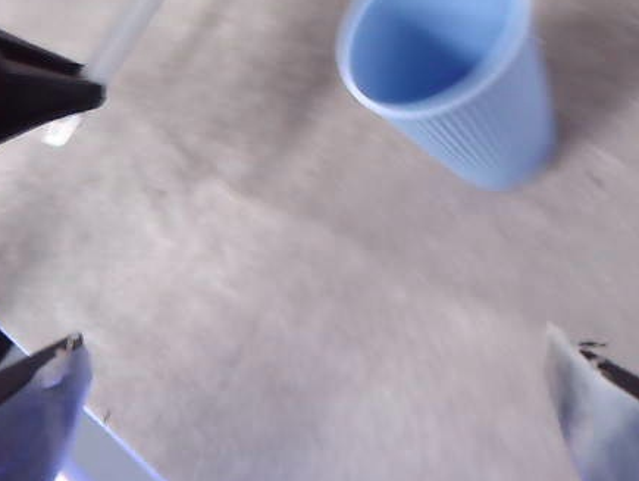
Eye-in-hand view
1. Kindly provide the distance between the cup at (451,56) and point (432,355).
roughly 15.4 cm
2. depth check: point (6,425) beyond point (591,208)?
nope
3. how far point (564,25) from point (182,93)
roughly 28.3 cm
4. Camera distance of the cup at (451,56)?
roughly 34.1 cm
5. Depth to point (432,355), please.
roughly 34.1 cm
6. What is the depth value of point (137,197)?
roughly 49.8 cm
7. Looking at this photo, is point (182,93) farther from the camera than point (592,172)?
yep
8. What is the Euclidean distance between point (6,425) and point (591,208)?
roughly 29.2 cm
